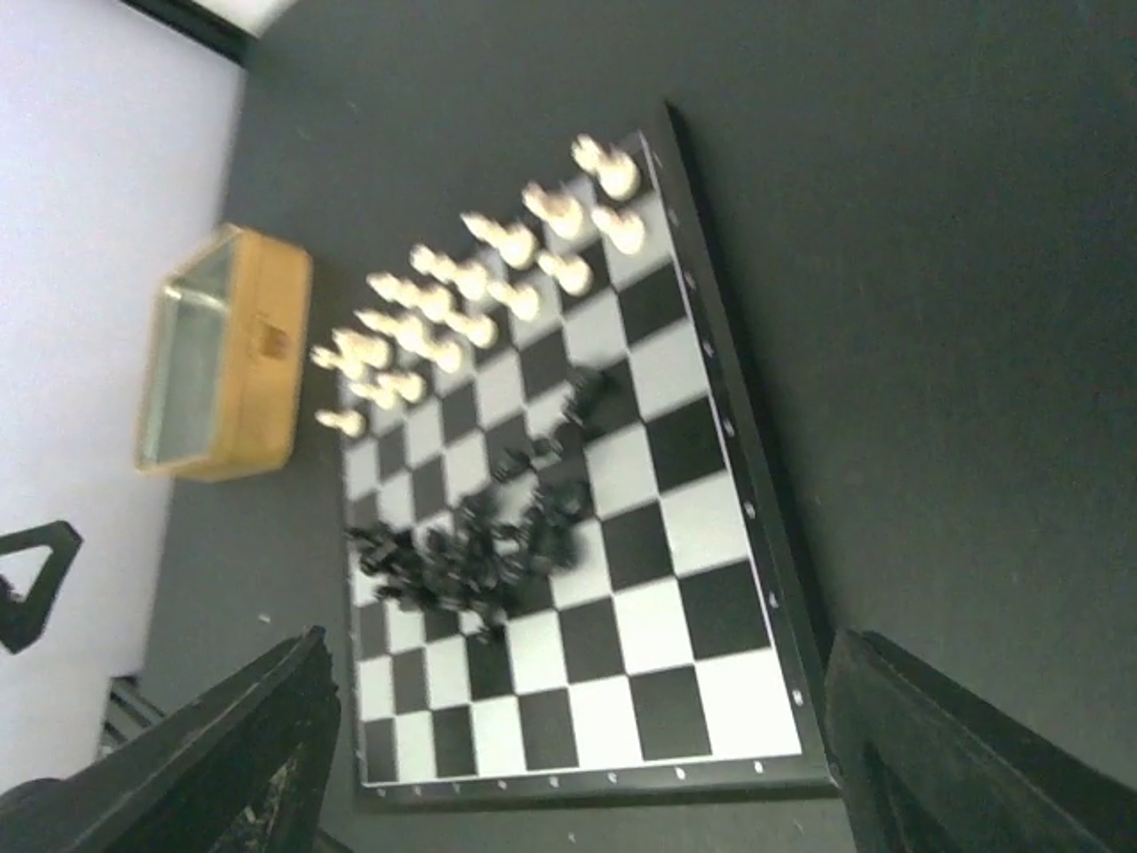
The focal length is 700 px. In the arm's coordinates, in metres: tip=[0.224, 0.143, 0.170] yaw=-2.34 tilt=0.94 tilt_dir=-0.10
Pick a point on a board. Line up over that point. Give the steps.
Board: pixel (652, 670)
Spot straight below the gripper: (921, 625)
Gap right in the picture ≈ -0.093 m
Gap up in the picture ≈ -0.018 m
Picture right, in the arm's axes = (cos(yaw), sin(yaw)) = (cos(-2.34), sin(-2.34)) = (-0.696, -0.718)
Picture up, in the arm's axes = (-sin(yaw), cos(yaw)) = (0.718, -0.696)
Move = gap right · picture right + gap up · picture up = -0.093 · (-0.696, -0.718) + (-0.018) · (0.718, -0.696) = (0.052, 0.079) m
Target = tip + move = (0.224, 0.143) + (0.052, 0.079) = (0.276, 0.222) m
Length of the move = √(0.052² + 0.079²) = 0.095 m
Lined up before the move (within 0.02 m)? 0.095 ≥ 0.02, so no
